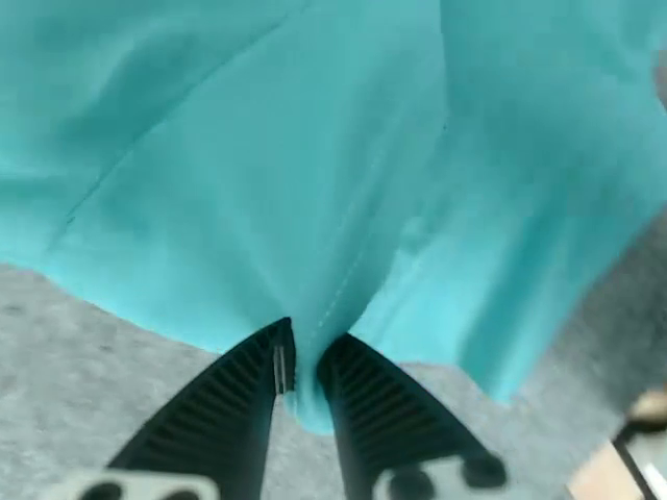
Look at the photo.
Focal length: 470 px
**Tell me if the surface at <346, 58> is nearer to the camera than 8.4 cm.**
Nope

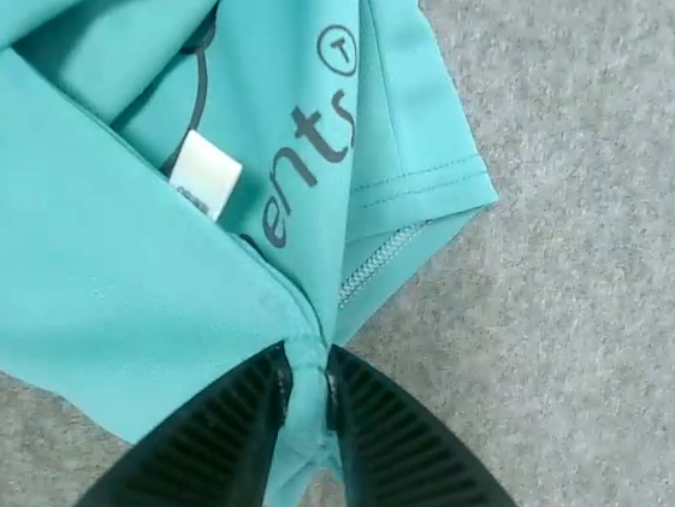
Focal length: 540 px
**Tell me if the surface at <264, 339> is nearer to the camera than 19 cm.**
Yep

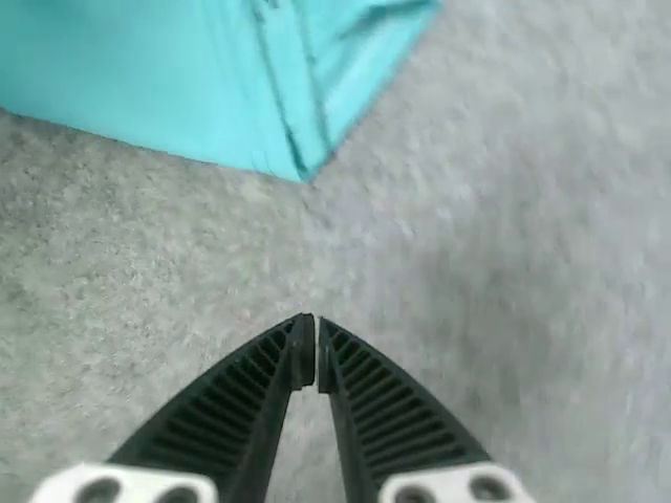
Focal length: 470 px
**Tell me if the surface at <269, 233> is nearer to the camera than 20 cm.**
Nope

